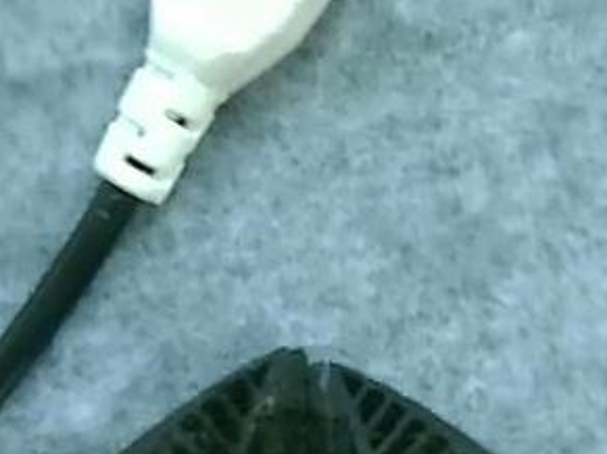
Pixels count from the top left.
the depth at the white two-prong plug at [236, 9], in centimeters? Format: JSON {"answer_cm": 11.1}
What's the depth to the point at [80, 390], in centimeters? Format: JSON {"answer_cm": 12.3}
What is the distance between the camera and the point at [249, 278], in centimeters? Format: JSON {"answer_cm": 12.2}
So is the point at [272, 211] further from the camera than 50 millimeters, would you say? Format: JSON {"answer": true}
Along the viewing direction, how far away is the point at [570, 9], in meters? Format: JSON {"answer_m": 0.120}
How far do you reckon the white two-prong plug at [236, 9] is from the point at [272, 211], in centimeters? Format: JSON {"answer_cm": 2.6}
